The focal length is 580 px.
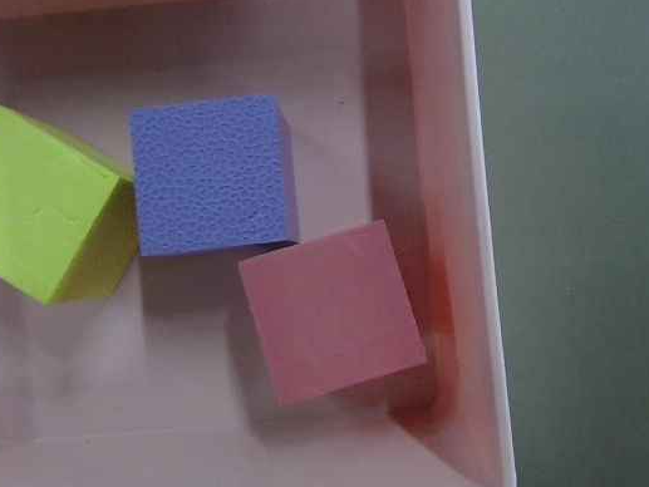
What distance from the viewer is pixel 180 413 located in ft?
0.984

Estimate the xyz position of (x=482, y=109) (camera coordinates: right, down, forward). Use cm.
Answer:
(8.1, -6.9, 29.4)

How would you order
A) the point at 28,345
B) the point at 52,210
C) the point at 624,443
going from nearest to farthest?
the point at 52,210 → the point at 624,443 → the point at 28,345

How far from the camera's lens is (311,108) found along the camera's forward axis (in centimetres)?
29.9

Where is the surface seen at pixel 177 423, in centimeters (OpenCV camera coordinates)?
(-7.5, 9.2, 30.0)

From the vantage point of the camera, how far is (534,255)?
11.44 inches

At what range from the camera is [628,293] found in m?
0.287

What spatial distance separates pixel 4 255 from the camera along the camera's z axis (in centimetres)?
24.4

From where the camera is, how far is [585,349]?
28.8cm

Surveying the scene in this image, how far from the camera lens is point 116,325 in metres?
0.303

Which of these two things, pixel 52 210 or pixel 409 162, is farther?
pixel 409 162

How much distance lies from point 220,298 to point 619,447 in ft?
0.702

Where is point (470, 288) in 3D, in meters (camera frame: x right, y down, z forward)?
(0.054, 0.016, 0.213)

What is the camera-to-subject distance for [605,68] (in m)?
0.290

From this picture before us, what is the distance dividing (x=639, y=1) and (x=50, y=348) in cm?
35.1

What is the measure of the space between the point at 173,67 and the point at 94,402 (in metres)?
0.178

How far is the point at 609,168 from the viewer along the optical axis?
11.37 inches

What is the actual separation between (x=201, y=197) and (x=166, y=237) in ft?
0.071

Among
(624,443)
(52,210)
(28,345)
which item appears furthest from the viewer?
(28,345)

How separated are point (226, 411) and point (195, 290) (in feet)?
0.208

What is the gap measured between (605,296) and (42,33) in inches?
12.67
